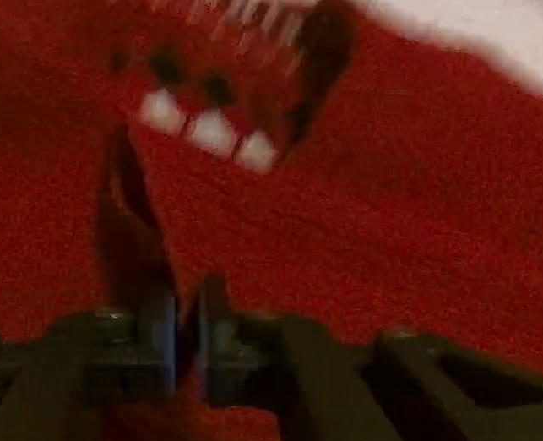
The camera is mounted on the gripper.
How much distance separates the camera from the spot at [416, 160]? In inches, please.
About 9.0 inches.
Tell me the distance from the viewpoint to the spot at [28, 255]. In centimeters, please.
About 15.7 centimeters from the camera.
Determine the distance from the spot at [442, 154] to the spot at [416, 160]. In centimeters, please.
My estimate is 1.3 centimeters.
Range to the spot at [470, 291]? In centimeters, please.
Estimated at 22.5 centimeters.
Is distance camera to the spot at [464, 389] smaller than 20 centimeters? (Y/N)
Y
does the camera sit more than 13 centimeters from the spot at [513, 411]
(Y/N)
N
